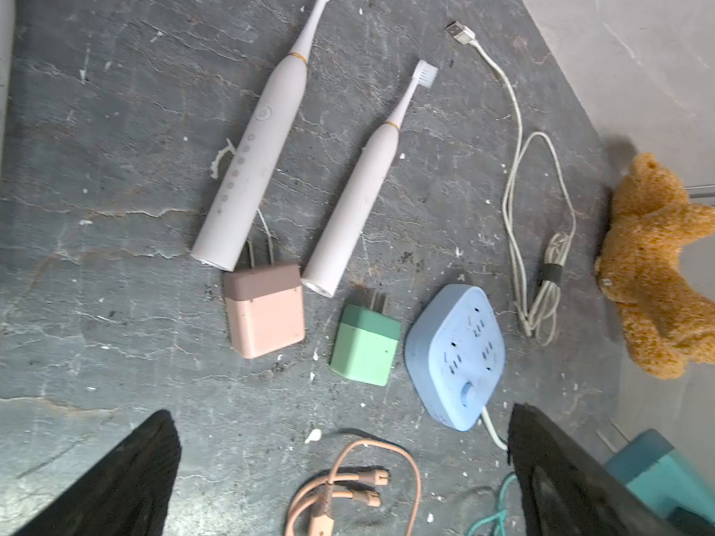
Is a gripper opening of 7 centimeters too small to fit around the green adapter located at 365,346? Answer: nope
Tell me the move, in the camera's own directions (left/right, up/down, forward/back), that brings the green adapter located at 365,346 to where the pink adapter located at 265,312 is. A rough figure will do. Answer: left 6 centimeters, up 3 centimeters and back 4 centimeters
